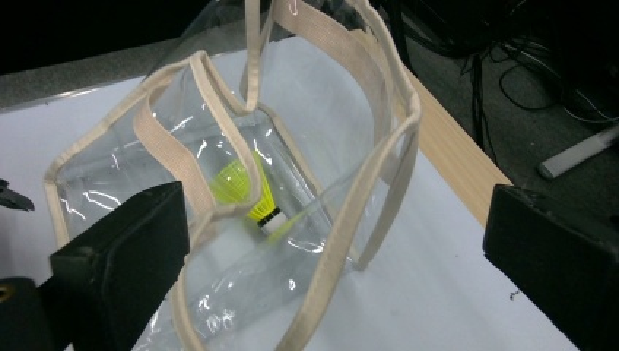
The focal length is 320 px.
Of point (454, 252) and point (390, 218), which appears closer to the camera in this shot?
point (390, 218)

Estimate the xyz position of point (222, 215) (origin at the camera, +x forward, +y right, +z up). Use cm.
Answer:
(16.5, -4.5, -2.1)

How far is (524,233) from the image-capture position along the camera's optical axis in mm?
78

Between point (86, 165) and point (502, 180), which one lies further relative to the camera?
point (502, 180)

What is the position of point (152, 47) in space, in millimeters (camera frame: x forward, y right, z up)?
(1325, -657, 535)

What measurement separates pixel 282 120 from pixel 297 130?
22mm

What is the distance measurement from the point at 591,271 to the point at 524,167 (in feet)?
4.47

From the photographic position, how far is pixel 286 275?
11.90 inches

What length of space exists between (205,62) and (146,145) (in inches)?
3.23

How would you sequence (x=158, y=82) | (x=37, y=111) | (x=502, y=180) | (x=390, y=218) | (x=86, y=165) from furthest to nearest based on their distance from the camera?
(x=502, y=180)
(x=37, y=111)
(x=86, y=165)
(x=158, y=82)
(x=390, y=218)

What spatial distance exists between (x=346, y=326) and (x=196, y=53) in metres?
0.27

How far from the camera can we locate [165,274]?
0.08 metres

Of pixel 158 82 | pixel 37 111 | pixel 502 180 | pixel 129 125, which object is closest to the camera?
pixel 158 82

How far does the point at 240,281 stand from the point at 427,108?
341 mm

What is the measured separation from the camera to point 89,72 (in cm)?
123.9

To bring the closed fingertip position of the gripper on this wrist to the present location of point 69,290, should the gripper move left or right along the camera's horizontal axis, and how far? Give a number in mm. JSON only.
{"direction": "left", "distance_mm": 50}

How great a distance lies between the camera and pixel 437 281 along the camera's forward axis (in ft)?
1.03

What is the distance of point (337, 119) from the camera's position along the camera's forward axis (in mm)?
395

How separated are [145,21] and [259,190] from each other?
52.54 inches

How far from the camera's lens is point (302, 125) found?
0.38 meters

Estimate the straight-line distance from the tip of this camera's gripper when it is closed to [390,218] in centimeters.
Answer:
11.5

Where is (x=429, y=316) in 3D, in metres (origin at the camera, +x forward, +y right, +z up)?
(0.297, 0.114, -0.133)

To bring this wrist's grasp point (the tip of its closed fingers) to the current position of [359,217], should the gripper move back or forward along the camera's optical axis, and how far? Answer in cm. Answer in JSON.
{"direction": "forward", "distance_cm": 1.8}

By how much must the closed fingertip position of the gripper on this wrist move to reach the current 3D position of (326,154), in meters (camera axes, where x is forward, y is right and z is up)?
(0.257, 0.011, 0.031)

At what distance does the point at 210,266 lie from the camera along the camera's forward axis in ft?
0.98

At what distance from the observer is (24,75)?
120.3cm

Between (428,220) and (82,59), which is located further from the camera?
(82,59)
